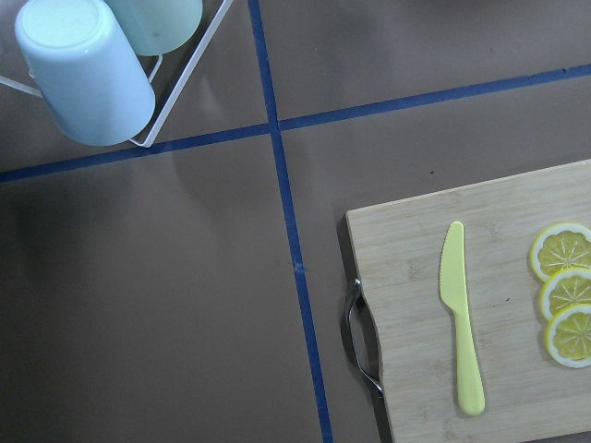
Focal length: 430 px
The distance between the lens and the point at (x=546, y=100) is 15.1 inches.
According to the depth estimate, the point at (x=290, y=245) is 15.9 inches from the camera.
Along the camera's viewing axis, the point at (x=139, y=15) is 11.2 inches out.
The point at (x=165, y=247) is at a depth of 16.2 inches.
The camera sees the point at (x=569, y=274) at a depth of 14.9 inches.
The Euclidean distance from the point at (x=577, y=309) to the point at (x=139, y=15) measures 16.6 inches.
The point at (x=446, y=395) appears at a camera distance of 15.5 inches.
